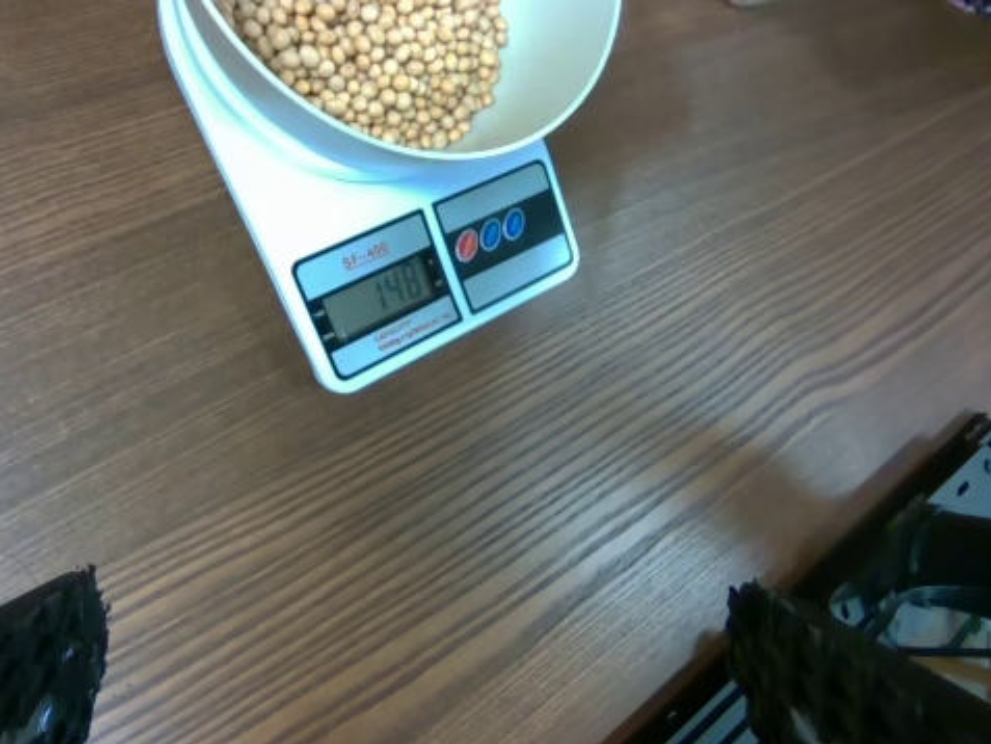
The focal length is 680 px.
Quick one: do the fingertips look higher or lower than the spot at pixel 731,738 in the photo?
Higher.
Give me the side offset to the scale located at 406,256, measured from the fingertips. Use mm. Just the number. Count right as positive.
-13
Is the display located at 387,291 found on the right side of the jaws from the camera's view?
No.
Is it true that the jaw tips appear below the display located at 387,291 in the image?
Yes.
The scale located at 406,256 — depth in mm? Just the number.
303
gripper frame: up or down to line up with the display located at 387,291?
down
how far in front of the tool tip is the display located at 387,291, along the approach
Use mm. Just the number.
216
